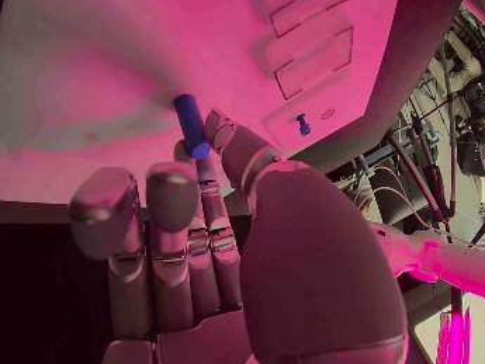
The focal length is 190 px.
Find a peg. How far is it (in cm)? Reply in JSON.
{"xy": [190, 124], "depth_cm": 12.1}
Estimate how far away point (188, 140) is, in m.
0.120
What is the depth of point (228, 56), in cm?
12.1
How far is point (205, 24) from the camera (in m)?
0.093
